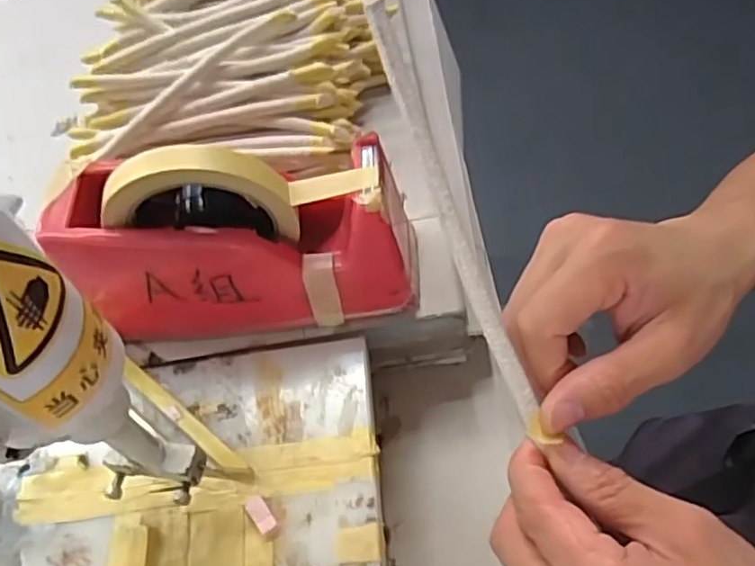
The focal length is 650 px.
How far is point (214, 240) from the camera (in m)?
0.344
